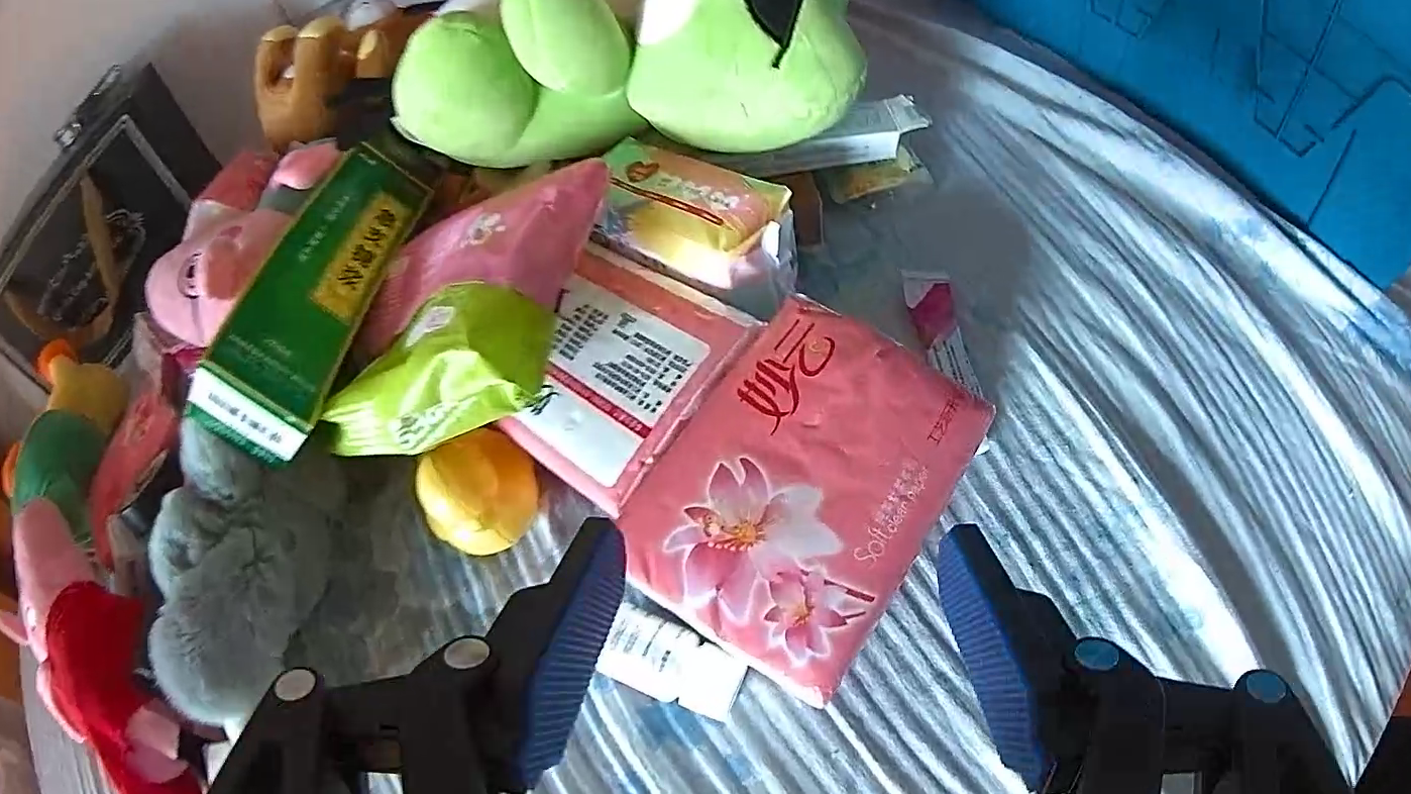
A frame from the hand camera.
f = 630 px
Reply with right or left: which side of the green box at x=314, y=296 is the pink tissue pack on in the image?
right

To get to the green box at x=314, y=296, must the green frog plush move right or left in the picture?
left

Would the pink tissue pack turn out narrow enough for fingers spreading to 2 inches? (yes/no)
no

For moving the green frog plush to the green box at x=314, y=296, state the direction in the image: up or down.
down

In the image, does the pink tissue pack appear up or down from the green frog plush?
down

